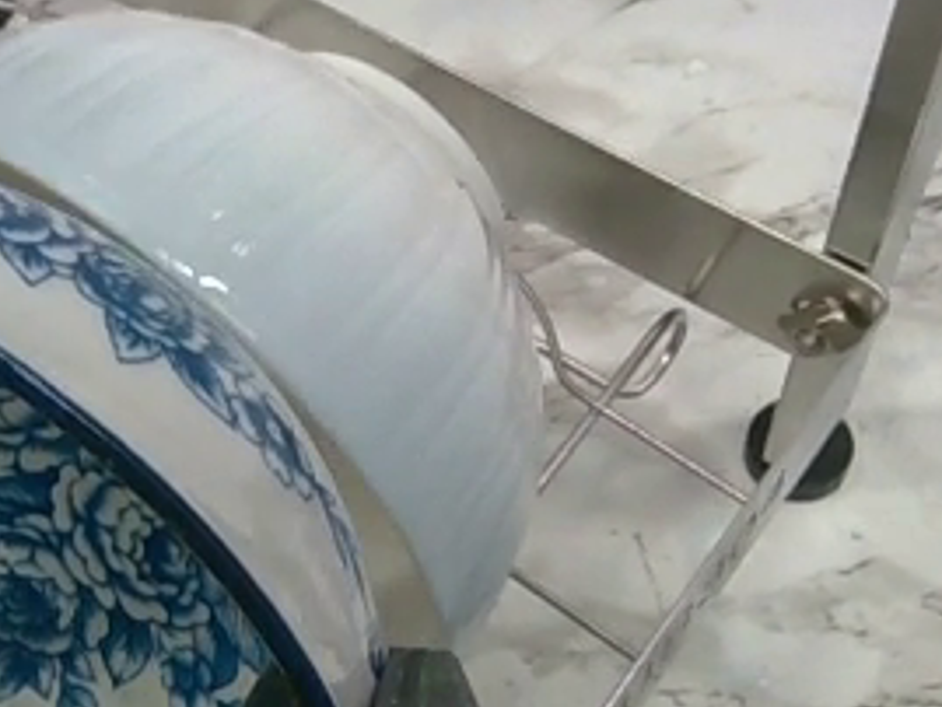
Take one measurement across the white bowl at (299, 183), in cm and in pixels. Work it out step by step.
Physical span ≈ 9.0 cm
Edges: (34, 24), (531, 482)
Span in the image = √((531 − 34)² + (482 − 24)²) = 676 px
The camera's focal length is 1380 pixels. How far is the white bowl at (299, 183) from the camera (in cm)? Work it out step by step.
Distance = focal length × physical span ÷ span in the image = 1380 × 9.0 ÷ 676 = 18.4 cm
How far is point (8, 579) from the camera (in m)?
0.173
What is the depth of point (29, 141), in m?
0.163
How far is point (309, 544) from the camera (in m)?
0.124
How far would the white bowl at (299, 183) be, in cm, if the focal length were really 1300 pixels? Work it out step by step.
Distance = focal length × physical span ÷ span in the image = 1300 × 9.0 ÷ 676 = 17.3 cm
